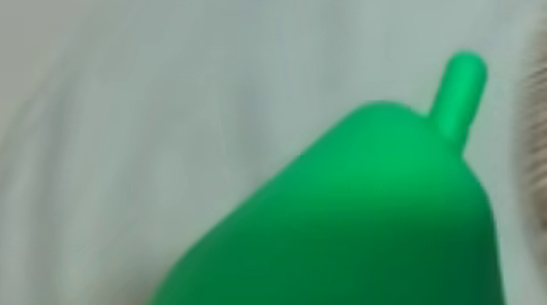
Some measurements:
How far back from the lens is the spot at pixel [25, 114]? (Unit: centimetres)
That's 46.6 cm.
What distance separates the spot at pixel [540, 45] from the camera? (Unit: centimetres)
The camera is 34.2 cm from the spot at pixel [540, 45].
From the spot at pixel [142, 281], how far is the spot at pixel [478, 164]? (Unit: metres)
About 0.219 m.
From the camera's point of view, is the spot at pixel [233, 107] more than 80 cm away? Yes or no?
No
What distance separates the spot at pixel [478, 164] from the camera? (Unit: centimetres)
It's roughly 35.6 cm from the lens.
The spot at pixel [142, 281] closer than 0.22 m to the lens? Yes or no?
No
